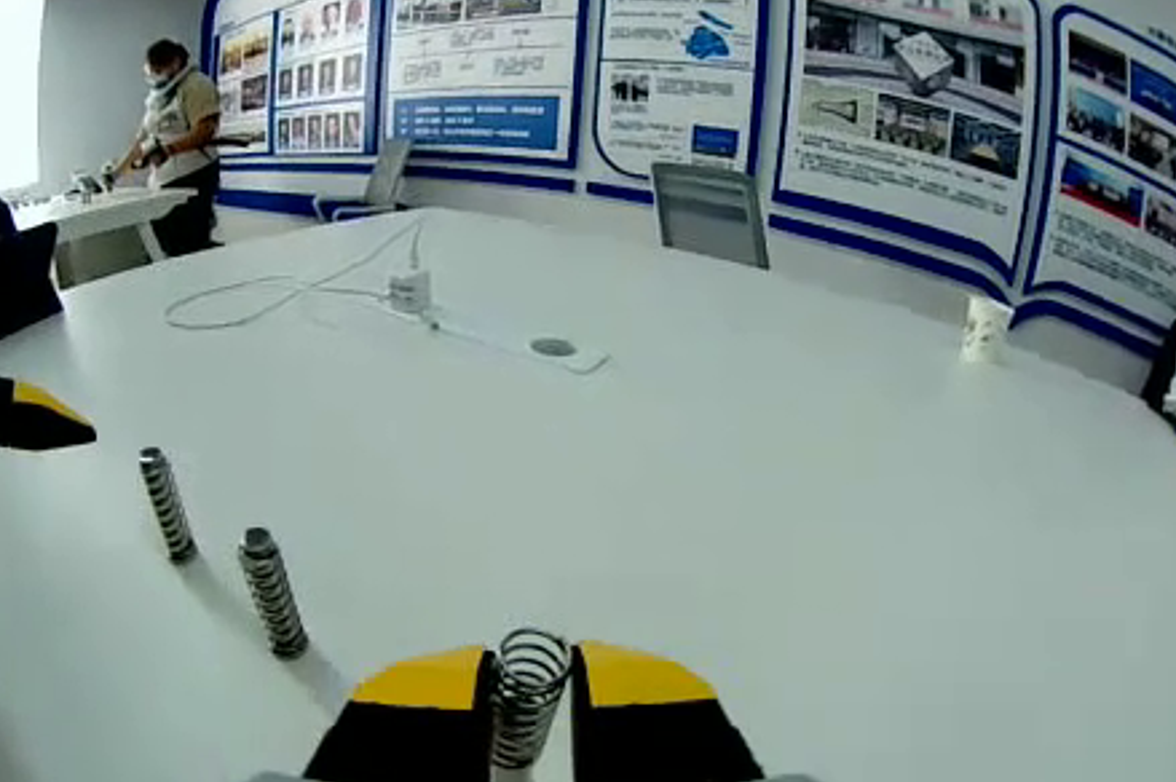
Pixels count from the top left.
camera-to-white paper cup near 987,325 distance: 564 millimetres
